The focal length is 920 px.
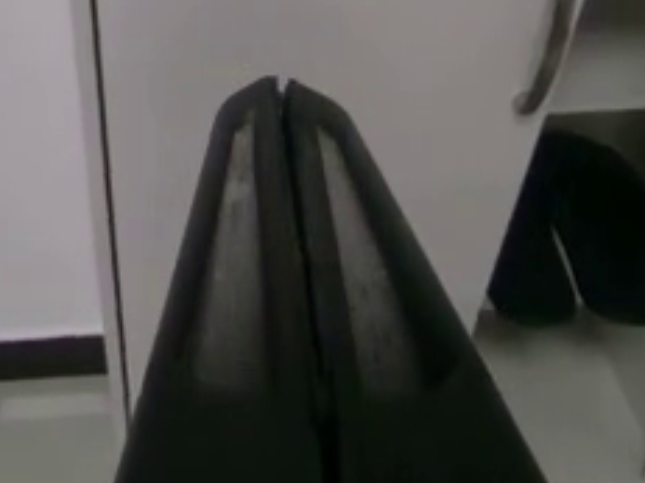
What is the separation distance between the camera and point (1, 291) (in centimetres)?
81.9

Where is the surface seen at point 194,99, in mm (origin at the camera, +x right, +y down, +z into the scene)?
(-59, -64, 397)

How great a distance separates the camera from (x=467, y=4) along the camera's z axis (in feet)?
1.305

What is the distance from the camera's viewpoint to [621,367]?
33.30 inches

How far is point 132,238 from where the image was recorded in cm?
45.3

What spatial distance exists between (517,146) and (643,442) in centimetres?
44.9

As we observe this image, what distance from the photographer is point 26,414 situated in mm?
879

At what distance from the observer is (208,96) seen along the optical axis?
15.67 inches

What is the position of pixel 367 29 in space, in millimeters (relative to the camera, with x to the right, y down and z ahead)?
(18, -93, 394)

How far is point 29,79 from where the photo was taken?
65.6 cm

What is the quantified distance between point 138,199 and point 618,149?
20.38 inches

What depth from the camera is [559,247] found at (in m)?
0.719

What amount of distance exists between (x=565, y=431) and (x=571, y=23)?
20.21 inches

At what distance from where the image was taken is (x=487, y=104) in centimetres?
44.5

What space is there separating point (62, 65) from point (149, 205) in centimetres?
26.5

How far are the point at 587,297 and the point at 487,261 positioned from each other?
177 mm

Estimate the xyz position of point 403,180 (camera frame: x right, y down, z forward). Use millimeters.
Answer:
(39, -32, 470)
